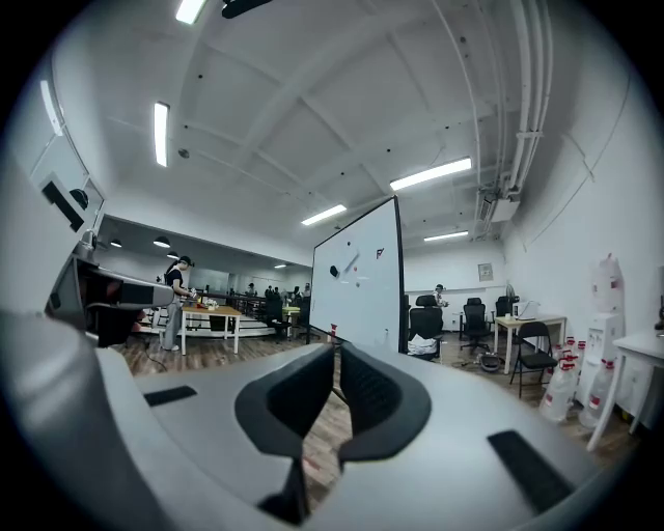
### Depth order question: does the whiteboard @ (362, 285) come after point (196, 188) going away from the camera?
no

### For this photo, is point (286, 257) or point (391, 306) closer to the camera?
Pretty sure it's point (391, 306).

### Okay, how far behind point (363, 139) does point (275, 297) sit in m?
1.87 metres more distance.

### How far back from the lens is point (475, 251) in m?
Looks like 4.15 metres.

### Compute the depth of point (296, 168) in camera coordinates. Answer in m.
Its depth is about 3.10 metres.

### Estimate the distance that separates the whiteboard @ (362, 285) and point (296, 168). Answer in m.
Around 3.27 metres.

